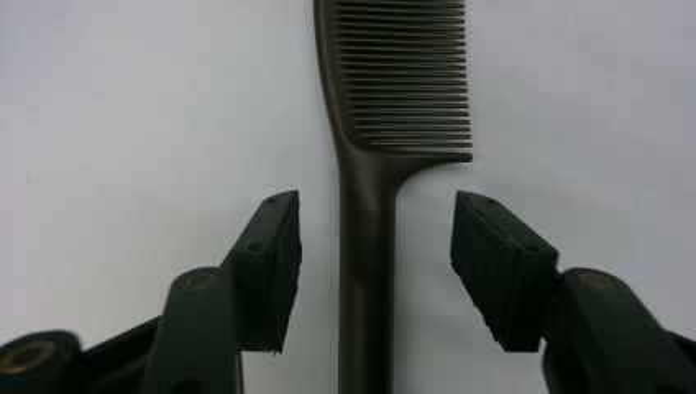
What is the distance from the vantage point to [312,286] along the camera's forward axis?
13.0 cm

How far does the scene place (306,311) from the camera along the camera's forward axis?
13.0 centimetres

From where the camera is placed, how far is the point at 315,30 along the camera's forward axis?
121 mm

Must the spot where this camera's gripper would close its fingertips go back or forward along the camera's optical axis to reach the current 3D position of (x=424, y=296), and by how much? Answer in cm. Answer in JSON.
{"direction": "forward", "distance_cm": 1.8}

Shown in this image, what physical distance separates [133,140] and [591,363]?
0.142 meters

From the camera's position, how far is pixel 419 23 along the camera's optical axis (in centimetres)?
10.7

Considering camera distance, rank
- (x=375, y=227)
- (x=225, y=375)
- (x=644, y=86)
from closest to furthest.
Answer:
(x=225, y=375)
(x=375, y=227)
(x=644, y=86)

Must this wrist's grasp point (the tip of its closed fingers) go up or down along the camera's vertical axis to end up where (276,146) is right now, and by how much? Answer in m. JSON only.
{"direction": "up", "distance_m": 0.024}

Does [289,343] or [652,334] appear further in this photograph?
[289,343]

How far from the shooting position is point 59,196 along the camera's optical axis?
128mm

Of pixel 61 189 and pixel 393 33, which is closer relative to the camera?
pixel 393 33

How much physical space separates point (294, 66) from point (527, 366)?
138mm

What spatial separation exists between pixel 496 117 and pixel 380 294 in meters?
0.077

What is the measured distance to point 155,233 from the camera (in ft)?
0.422

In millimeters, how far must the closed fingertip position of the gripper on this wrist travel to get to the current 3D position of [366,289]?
25

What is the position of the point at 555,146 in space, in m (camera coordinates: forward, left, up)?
(0.128, -0.075, 0.018)

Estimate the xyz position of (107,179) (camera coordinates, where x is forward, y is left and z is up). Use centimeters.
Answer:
(12.8, 8.6, 0.6)

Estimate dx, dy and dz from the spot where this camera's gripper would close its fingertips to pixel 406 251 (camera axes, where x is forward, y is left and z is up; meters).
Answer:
(0.017, -0.013, -0.014)

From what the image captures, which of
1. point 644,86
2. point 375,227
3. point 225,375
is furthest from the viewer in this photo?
point 644,86

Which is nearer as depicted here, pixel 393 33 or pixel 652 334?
pixel 652 334

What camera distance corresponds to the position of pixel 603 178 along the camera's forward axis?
0.129 m

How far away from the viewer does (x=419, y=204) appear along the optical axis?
0.129 meters

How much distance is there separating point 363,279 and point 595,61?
114 mm

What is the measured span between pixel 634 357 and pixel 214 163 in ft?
0.401

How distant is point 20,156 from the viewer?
127 mm

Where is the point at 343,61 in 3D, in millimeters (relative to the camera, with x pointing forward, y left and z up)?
(99, 1, 37)

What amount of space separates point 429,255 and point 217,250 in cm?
7.7
